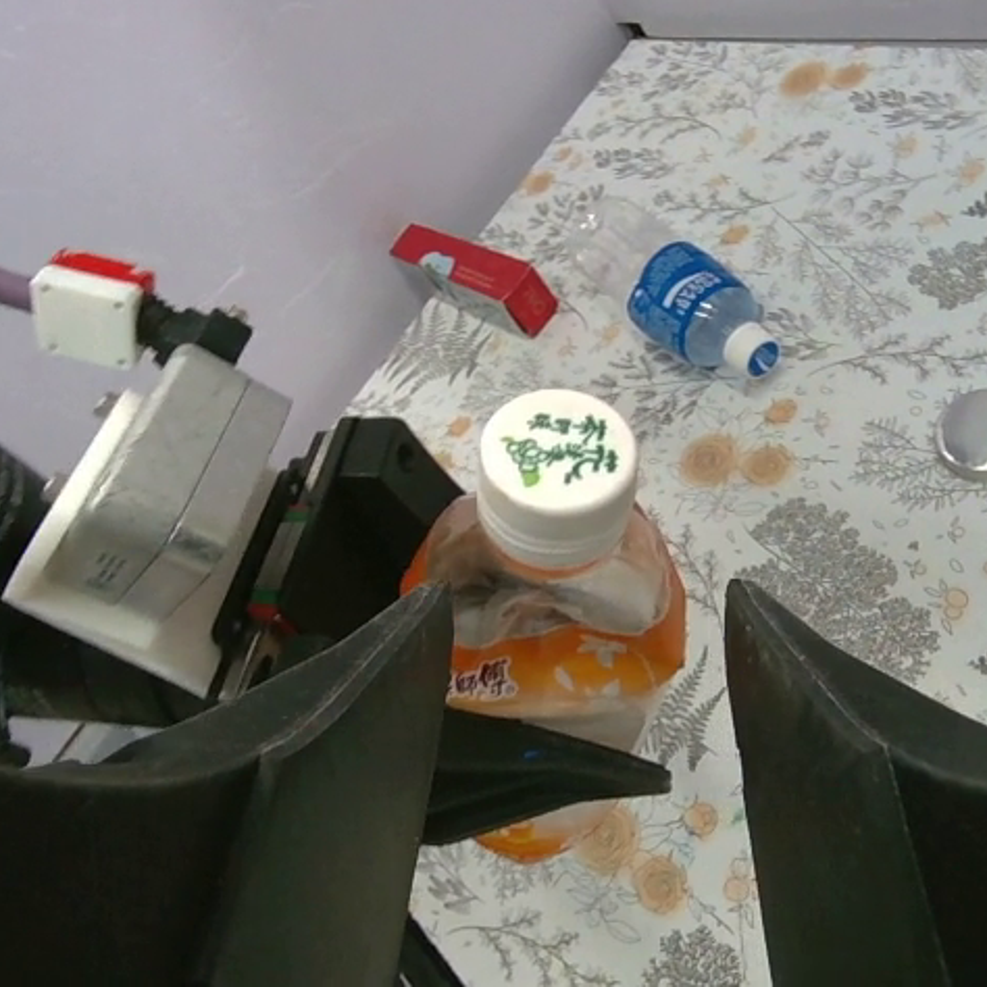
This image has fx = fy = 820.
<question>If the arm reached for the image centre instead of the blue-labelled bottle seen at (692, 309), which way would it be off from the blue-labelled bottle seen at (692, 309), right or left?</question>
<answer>left</answer>
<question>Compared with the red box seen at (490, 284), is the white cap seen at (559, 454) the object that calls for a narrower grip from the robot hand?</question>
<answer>yes</answer>
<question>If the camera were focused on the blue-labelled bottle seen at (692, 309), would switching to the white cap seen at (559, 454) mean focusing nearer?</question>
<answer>yes</answer>
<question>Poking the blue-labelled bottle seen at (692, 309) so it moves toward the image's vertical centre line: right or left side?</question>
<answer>right</answer>
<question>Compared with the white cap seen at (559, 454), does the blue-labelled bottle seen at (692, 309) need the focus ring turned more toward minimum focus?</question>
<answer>no</answer>
